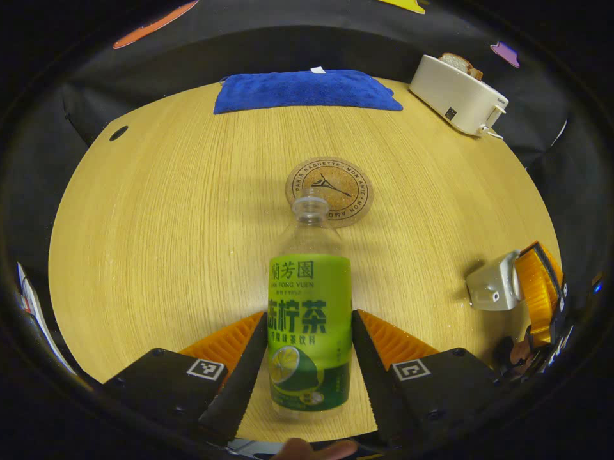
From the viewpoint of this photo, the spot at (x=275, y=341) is one hundred four millimetres away.
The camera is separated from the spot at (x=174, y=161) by one hundred eighty-three millimetres.
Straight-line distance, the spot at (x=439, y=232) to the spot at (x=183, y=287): two hundred forty-one millimetres.
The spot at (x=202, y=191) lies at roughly one hundred seventy-one millimetres from the camera.
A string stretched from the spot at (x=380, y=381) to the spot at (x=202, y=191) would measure two hundred seven millimetres.
